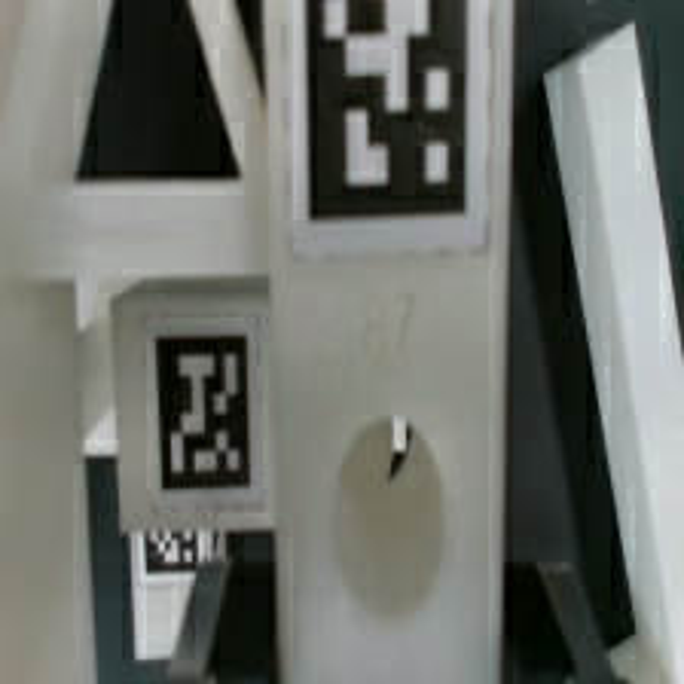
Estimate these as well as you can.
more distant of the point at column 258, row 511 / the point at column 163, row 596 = The point at column 163, row 596.
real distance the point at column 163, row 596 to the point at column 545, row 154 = 7 inches.
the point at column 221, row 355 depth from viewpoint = 4 inches.
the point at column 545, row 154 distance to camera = 8 inches.
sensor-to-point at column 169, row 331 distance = 4 inches.
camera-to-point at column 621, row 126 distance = 7 inches.
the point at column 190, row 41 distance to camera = 8 inches.
